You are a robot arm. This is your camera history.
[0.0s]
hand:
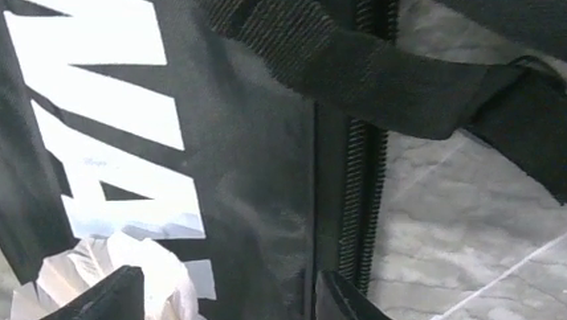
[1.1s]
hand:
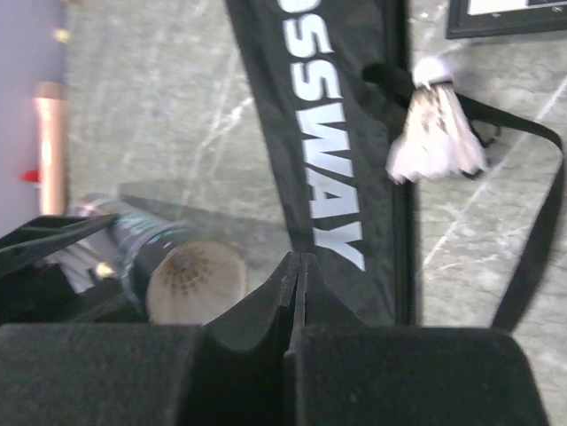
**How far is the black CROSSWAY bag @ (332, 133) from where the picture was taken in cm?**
35 centimeters

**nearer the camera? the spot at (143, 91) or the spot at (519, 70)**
the spot at (519, 70)

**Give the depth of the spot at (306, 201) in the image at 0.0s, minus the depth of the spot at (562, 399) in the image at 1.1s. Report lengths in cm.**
-10 centimeters

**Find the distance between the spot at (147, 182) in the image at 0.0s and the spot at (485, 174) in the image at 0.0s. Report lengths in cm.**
10 centimeters

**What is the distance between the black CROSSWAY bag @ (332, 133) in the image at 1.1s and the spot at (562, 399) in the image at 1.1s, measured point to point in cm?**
28 centimeters

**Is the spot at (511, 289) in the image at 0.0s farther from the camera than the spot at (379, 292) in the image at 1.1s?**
no

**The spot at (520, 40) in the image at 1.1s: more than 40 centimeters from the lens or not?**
no

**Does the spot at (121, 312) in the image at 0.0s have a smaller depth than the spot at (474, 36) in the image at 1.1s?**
yes

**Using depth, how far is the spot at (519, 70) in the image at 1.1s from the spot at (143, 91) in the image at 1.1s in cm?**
45 centimeters

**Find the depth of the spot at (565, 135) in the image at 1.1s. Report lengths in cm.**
25 centimeters

